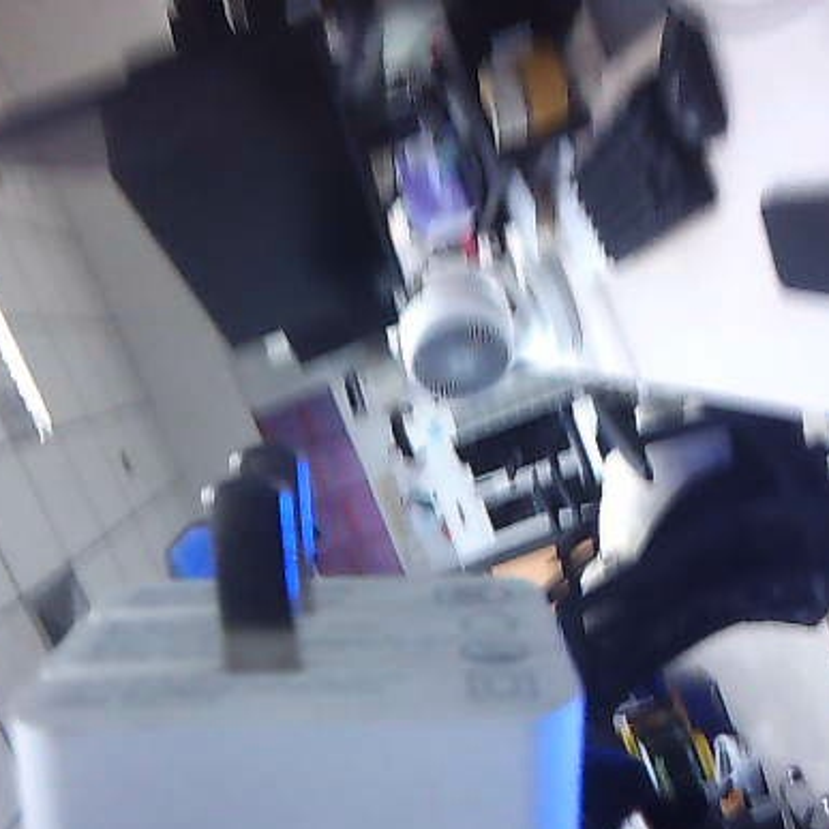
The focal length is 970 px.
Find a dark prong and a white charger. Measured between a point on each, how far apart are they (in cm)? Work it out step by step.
Dark prong: pixel (255, 562), depth ~ 9.3 cm
White charger: pixel (296, 825), depth ~ 7.9 cm
Gap across the image ~ 2.1 cm
Depth gap = 9.3 - 7.9 = 1.4 cm
Distance = sqrt(gap across the image**2 + depth gap**2) = sqrt(2.1**2 + 1.4**2) = 2.5 cm
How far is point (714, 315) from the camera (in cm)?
97.0
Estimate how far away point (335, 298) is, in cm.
152.8
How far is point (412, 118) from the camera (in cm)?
128.9
